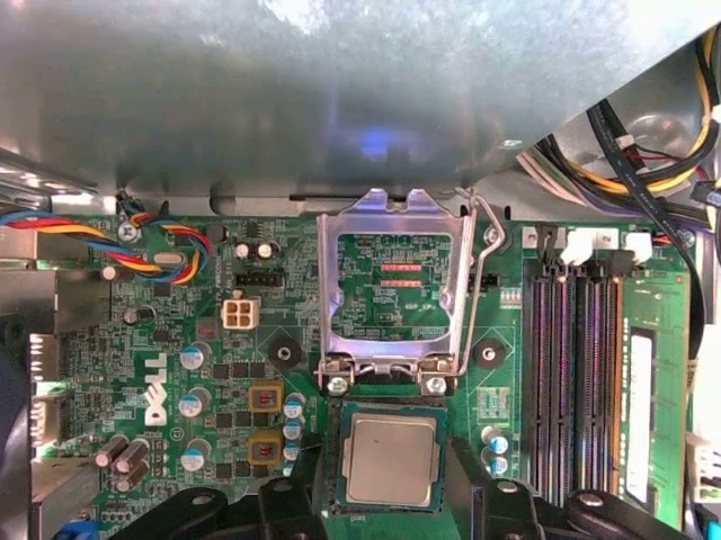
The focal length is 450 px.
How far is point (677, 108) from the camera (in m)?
0.179
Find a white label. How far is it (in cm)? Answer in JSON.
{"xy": [642, 345], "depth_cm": 14.6}
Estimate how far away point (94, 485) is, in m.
0.156
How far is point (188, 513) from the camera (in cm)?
9.1
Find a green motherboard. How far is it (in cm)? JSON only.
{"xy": [391, 276], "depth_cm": 16.5}
